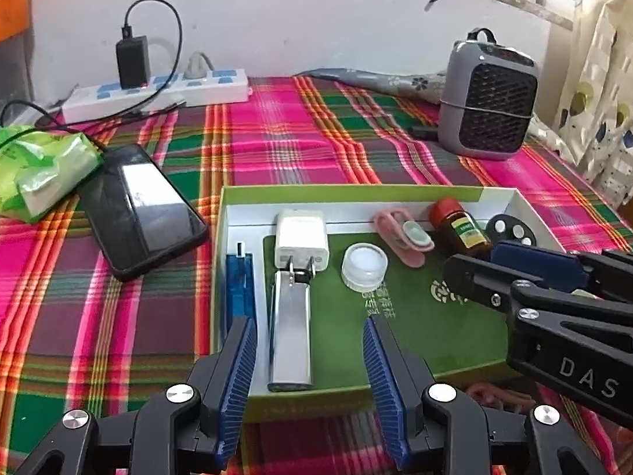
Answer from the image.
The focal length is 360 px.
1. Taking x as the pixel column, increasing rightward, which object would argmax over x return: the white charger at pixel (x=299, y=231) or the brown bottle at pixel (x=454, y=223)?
The brown bottle.
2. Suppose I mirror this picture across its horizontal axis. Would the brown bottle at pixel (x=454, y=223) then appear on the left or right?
Right.
